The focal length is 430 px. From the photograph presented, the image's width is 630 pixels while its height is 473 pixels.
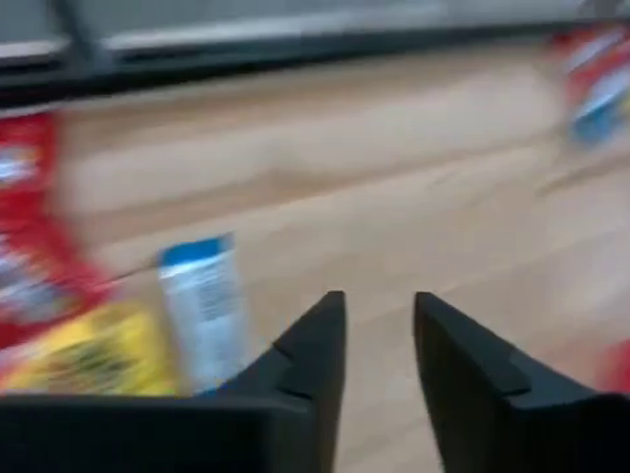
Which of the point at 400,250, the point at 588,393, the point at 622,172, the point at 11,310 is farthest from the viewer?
the point at 622,172

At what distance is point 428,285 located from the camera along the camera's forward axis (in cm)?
27.0

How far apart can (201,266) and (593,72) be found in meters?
0.366

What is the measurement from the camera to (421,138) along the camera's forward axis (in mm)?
302

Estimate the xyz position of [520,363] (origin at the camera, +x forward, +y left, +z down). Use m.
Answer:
(0.067, -0.034, 0.021)

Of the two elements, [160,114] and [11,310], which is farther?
[160,114]

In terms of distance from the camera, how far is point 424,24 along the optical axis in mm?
321

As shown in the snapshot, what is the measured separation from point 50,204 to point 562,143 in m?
0.358

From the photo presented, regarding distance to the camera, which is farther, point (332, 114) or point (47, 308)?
point (332, 114)

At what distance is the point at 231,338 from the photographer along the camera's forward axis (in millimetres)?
233

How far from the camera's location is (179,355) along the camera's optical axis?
0.758 ft

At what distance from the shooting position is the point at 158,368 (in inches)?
8.91

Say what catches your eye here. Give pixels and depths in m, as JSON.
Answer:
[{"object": "blue-and-white packet", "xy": [202, 312], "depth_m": 0.234}]

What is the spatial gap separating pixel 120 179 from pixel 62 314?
0.264 feet

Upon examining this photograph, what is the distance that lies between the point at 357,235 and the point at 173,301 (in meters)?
0.115

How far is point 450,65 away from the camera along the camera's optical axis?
1.076ft

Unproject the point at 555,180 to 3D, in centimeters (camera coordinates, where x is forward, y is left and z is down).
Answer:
(31.5, -18.6, -4.3)

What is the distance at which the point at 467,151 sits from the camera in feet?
1.005
